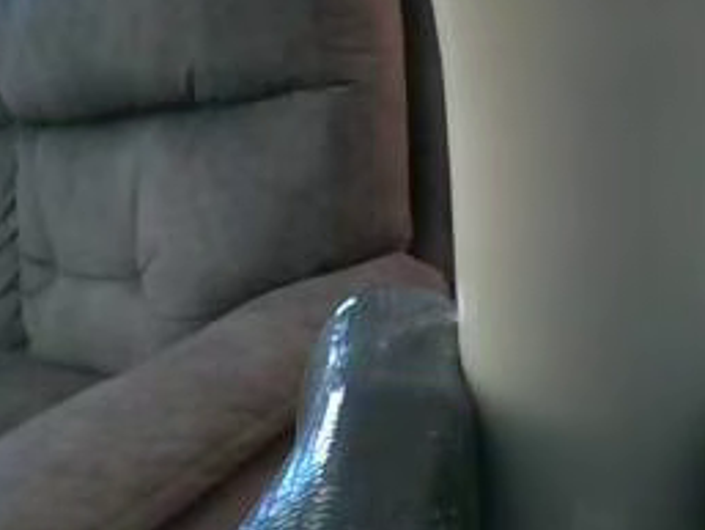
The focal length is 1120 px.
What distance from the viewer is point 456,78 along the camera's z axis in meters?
0.07

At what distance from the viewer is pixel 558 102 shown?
0.213ft

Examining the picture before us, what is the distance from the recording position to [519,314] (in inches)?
2.87

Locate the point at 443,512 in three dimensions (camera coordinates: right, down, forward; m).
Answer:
(0.006, 0.015, 0.067)

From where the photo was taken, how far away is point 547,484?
0.08 metres

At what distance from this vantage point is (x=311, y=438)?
0.261 ft

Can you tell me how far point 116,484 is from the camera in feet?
2.84

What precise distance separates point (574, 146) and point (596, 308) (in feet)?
0.04

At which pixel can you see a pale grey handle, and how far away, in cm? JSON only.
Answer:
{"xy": [613, 168], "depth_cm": 6.5}

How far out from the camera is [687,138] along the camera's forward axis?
0.211ft

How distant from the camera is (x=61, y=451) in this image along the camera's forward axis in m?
0.90

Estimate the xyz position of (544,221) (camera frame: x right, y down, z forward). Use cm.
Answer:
(1.2, -0.3, 6.9)
